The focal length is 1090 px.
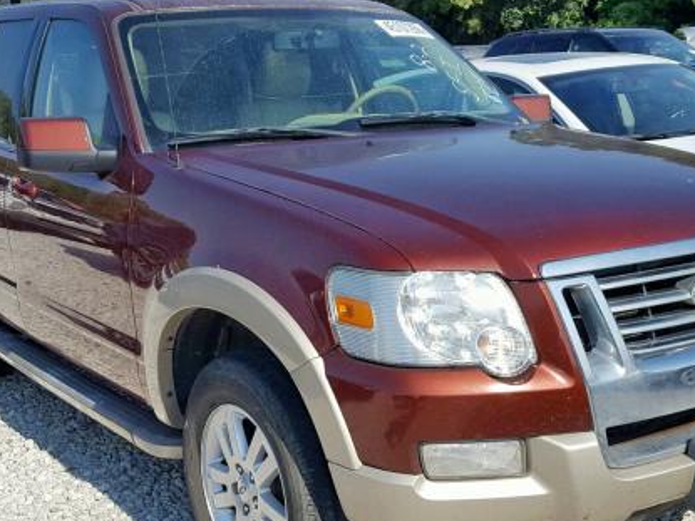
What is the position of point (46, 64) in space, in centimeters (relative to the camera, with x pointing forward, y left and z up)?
(445, 122, 79)

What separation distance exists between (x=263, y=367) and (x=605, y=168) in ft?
3.97

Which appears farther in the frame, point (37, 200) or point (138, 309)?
point (37, 200)

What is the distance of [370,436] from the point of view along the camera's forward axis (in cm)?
267

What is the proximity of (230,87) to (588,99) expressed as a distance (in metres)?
3.35

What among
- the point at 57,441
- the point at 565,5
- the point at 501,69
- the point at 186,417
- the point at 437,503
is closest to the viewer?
the point at 437,503

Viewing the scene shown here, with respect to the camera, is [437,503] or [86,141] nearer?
[437,503]

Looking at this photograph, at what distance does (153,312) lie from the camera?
3.45m

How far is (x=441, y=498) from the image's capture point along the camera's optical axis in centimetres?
264

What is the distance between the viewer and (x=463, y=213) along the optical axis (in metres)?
2.87

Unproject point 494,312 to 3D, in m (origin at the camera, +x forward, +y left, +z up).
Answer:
(2.66, -0.36, -0.13)

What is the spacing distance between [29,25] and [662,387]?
3.17m

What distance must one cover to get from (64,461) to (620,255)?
9.34ft

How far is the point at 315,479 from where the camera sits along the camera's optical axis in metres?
2.88

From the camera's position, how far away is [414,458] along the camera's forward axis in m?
2.64

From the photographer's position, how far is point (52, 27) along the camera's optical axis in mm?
4426

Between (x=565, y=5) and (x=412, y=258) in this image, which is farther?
(x=565, y=5)

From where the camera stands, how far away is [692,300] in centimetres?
286

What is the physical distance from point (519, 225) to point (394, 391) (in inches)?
21.6

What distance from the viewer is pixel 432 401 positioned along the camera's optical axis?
2.60 metres

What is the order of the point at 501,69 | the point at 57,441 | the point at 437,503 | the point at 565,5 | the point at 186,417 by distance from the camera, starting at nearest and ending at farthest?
the point at 437,503
the point at 186,417
the point at 57,441
the point at 501,69
the point at 565,5

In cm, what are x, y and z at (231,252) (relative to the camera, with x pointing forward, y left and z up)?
(308, 33, 2)

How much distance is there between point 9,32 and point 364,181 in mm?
2453
